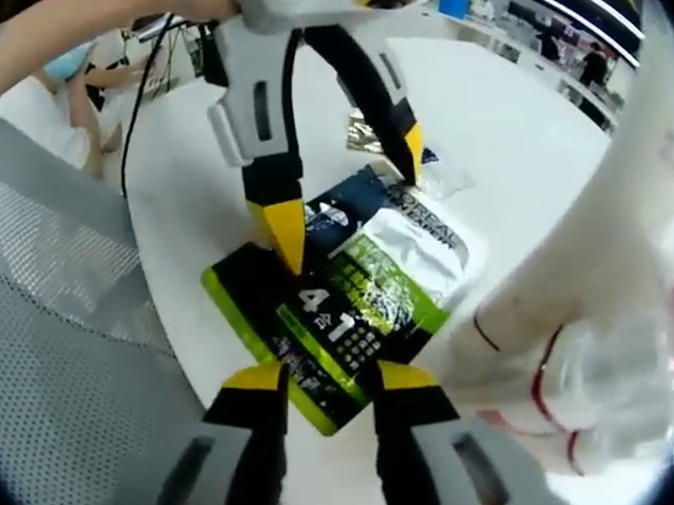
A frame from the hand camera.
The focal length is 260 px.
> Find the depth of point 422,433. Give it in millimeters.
approx. 49mm
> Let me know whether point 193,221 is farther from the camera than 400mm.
nope
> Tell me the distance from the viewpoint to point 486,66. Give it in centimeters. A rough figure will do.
approx. 45cm
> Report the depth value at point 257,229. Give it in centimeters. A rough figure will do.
approx. 16cm
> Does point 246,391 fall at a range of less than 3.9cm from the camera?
nope
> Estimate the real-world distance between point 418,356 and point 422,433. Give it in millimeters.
approx. 81mm
